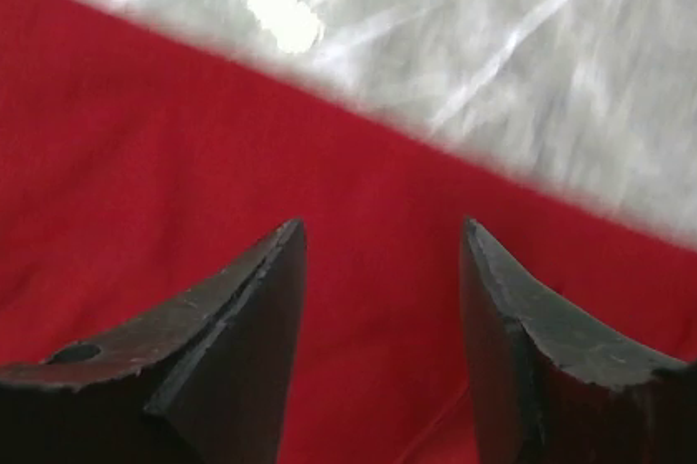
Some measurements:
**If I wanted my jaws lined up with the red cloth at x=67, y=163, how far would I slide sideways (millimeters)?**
The arm's lateral step to align the jaws with the red cloth at x=67, y=163 is 102 mm left.

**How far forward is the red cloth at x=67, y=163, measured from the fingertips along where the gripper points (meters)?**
Depth-wise, along the approach, the red cloth at x=67, y=163 lies in front of the fingers by 0.048 m.

